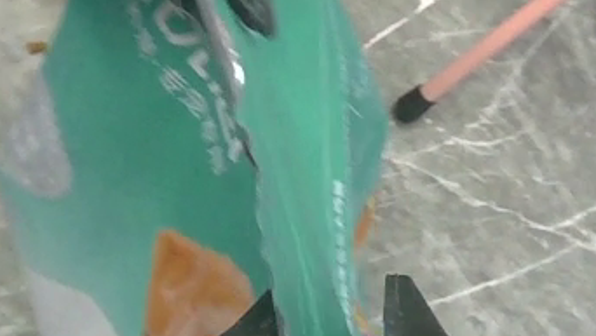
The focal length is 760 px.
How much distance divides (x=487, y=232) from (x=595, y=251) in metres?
0.10

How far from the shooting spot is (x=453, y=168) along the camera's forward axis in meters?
0.54

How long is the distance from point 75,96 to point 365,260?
0.32 meters

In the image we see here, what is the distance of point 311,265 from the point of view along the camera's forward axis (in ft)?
0.41

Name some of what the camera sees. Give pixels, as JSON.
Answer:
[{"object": "bag", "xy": [145, 143]}]

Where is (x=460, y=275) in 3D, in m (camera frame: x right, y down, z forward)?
(0.117, 0.077, 0.531)

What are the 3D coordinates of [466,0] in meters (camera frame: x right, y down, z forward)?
(0.128, -0.126, 0.564)

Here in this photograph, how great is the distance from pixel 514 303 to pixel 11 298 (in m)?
0.34

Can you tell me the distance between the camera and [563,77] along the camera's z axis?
58.6 centimetres

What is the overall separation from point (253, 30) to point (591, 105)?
19.88 inches

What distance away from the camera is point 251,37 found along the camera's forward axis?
152 millimetres

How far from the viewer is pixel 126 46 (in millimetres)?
193

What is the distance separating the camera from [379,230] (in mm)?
515

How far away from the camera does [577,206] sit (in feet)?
1.88

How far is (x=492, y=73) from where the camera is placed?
0.56 metres
